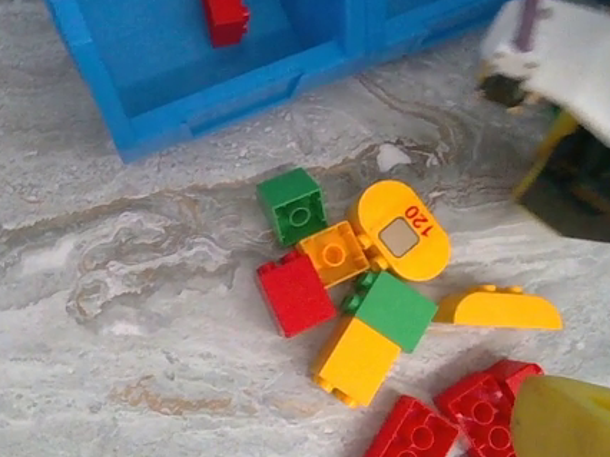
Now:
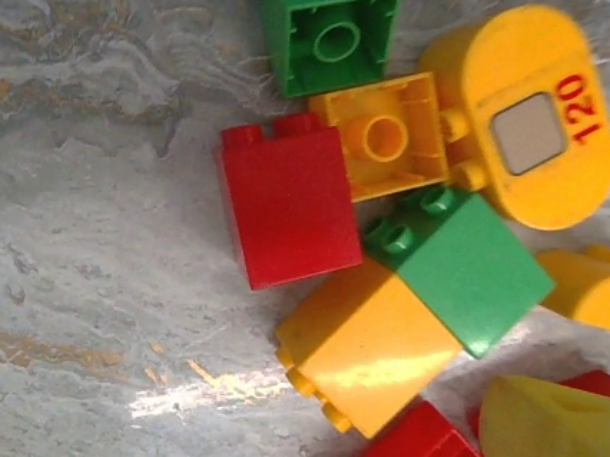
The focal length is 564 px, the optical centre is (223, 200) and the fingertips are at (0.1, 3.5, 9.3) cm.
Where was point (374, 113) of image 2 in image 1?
[325, 244]
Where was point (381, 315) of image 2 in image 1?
[354, 340]
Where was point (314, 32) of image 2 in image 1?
[288, 214]
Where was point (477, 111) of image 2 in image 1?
[370, 232]
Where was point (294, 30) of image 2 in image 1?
[278, 216]
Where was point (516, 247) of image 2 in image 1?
[411, 292]
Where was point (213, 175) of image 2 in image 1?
[257, 292]
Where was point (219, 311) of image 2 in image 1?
[276, 364]
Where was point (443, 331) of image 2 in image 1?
[388, 342]
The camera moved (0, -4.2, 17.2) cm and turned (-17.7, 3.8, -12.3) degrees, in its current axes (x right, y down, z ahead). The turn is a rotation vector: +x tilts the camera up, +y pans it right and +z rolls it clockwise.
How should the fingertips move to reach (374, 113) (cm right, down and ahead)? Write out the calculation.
Match in image 1: (325, 244)
Lens distortion: small
Without the rotation = (325, 244) rotated by (17.7, -3.8, 12.3) degrees = (295, 86)
Shift in x = 295 - 374 = -79 px
Pixels from centre = 295 - 223 = 72 px
Depth = (focal length × move right - pixels from centre × move ahead) / shift = (564 × 0 - 72 × 17.2) / (-79) = (0 - 1238.4) / (-79) = -1238.4 / (-79) = 15.7 cm
Right of the camera = (x - centre x) × depth / focal length = (374 - 223) × 15.7 / 564 = 4.2 cm
Down from the camera = (y - centre y) × depth / focal length = (113 - 200) × 15.7 / 564 = -2.4 cm
Offset = (right, down, depth) - fingertips = (4.2, -2.4, 15.7) - (0.1, 3.5, 9.3) = (4.1, -5.9, 6.4) cm
Between the fingers? no
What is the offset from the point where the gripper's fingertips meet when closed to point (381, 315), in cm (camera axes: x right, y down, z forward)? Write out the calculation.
Match in image 1: (354, 340)
Lens distortion: small
Without the rotation = (354, 340) rotated by (17.7, -3.8, 12.3) degrees = (298, 183)
Shift in y = 183 - 315 = -132 px
Pixels from centre = 183 - 200 = -17 px
Depth = (focal length × move down - pixels from centre × move ahead) / shift = (564 × (-4.2) - (-17) × 17.2) / (-132) = (-2368.8 - (-292.4)) / (-132) = -2076.4 / (-132) = 15.7 cm
Right of the camera = (x - centre x) × depth / focal length = (381 - 223) × 15.7 / 564 = 4.4 cm
Down from the camera = (y - centre y) × depth / focal length = (315 - 200) × 15.7 / 564 = 3.2 cm
Offset = (right, down, depth) - fingertips = (4.4, 3.2, 15.7) - (0.1, 3.5, 9.3) = (4.3, -0.3, 6.4) cm
Between the fingers? no
